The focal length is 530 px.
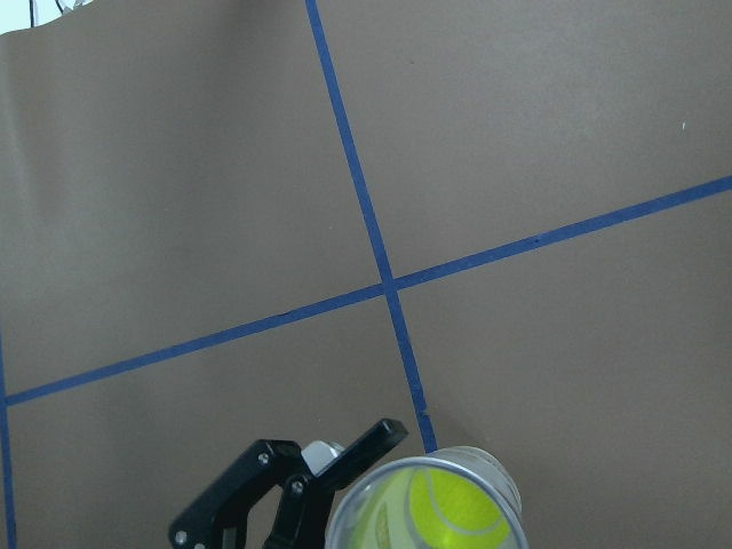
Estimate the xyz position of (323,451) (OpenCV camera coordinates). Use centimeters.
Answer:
(-2.0, 8.2, 24.1)

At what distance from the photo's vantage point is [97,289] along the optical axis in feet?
1.667

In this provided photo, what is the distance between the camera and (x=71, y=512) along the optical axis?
1.557 feet

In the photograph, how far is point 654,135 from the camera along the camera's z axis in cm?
40.0

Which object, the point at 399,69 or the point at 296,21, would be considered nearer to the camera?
the point at 399,69

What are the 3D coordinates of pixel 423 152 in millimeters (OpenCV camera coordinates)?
(49, -101, 446)

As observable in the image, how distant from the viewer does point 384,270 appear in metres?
0.437

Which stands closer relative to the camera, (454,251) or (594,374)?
(594,374)

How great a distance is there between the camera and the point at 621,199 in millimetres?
399

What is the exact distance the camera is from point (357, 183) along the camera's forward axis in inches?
18.00

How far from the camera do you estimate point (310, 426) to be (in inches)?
16.94

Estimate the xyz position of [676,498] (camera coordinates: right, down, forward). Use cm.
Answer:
(21.0, 15.3, 35.6)

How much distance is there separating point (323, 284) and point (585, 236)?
21.2 centimetres

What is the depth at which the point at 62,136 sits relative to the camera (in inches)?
21.78

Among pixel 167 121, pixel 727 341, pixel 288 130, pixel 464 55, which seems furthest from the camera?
pixel 167 121

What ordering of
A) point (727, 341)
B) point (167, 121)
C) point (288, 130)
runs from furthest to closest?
point (167, 121) > point (288, 130) > point (727, 341)

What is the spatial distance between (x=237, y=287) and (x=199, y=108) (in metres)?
0.186

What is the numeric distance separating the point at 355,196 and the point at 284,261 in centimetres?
8.4

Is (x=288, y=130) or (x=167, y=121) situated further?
(x=167, y=121)

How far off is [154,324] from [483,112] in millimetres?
346

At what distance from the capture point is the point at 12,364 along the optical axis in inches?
20.47

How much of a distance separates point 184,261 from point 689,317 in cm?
41.5

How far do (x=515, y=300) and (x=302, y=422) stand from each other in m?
0.197
